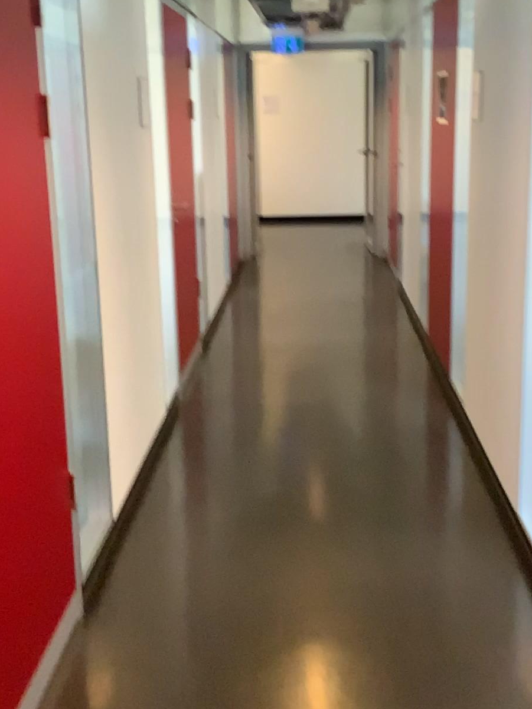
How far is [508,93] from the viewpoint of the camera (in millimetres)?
3415

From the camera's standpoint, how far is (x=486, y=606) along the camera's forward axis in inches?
117

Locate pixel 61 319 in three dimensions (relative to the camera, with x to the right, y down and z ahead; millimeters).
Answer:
(-668, -117, 3098)

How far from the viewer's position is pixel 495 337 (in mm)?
3858

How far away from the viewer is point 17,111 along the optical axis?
2.42 meters

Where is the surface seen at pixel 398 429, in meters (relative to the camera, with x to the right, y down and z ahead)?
(0.63, 0.36, 4.50)

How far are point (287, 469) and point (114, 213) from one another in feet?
4.32

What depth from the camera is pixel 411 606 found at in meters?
3.00

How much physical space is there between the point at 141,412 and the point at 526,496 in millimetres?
1764

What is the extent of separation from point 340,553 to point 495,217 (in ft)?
4.96

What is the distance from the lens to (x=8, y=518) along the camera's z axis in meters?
2.41

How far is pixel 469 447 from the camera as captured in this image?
167 inches

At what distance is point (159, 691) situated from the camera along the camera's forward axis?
2.61 m

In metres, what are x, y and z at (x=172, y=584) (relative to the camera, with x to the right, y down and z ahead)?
(-0.31, 0.76, 3.18)

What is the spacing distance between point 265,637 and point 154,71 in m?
2.73

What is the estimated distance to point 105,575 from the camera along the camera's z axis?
10.6ft
